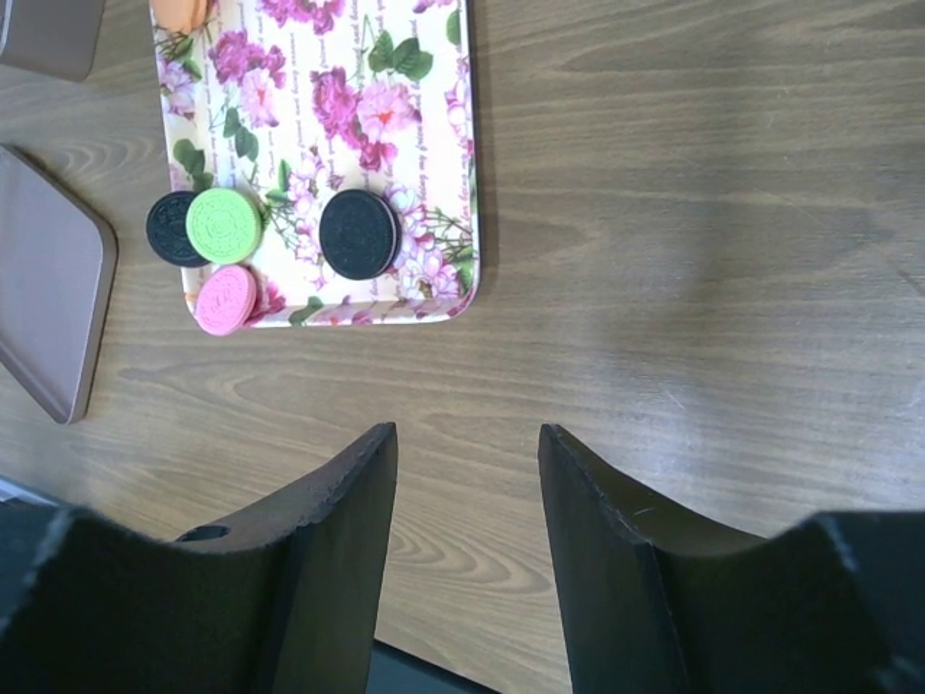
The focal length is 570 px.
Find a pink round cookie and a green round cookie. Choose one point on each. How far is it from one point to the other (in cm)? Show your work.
Pink round cookie: pixel (226, 300), depth: about 33.8 cm
Green round cookie: pixel (223, 220), depth: about 32.9 cm
Offset across the image: about 4.6 cm
Depth offset = 33.8 - 32.9 = 0.9 cm
Straight-line distance = sqrt(offset across the image^2 + depth offset^2) = sqrt(4.6^2 + 0.9^2) = 4.7 cm
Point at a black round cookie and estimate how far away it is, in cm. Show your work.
Location: (357, 230)
Edge pixels: (359, 190), (359, 279)
Size in the image = 279 - 190 = 89 px
Physical size: about 4.5 cm
Distance from the camera = focal length * physical size / size in the image = 570 * 4.5 / 89 = 28.8 cm
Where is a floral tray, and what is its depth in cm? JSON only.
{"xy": [299, 101], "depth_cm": 30.7}
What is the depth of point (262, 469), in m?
0.373
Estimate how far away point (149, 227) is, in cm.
34.3
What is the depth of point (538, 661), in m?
0.291
